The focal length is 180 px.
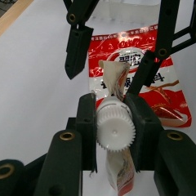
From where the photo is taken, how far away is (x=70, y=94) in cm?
32.9

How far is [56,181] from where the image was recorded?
5.0cm

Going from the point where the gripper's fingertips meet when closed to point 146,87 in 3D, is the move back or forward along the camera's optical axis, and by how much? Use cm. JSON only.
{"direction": "forward", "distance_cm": 18.8}

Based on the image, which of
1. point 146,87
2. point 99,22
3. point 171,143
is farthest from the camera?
point 99,22

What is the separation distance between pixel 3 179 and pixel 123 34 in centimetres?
36.9

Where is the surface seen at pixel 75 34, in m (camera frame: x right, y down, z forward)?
(-0.016, -0.044, 0.123)

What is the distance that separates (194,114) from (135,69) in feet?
0.41

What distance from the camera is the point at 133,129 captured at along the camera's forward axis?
81mm

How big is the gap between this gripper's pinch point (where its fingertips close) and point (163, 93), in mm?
198

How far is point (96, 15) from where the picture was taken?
437 millimetres

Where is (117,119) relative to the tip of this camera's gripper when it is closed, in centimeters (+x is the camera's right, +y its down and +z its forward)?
(0.3, 0.2, -3.5)

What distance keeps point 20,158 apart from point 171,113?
24.3 centimetres

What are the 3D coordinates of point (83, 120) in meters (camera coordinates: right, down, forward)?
(-0.006, 0.010, 0.078)

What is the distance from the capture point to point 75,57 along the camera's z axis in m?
0.14

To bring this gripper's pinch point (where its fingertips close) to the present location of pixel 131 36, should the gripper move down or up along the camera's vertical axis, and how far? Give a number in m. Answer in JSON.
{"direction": "up", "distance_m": 0.136}

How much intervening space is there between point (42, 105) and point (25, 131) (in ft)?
0.18

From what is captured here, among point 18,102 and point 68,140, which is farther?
point 18,102

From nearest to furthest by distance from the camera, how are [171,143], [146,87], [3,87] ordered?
1. [171,143]
2. [146,87]
3. [3,87]

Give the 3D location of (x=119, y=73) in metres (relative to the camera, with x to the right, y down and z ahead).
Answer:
(0.012, -0.014, 0.101)

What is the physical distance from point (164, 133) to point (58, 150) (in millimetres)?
42

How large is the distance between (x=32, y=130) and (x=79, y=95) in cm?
10.3

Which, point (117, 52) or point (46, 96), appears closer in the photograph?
point (46, 96)

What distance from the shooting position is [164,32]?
0.364 feet

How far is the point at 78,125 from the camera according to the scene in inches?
3.00

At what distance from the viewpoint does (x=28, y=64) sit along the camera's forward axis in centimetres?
38.3

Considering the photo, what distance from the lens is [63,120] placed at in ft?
0.99

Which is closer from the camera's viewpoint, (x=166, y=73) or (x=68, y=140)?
(x=68, y=140)
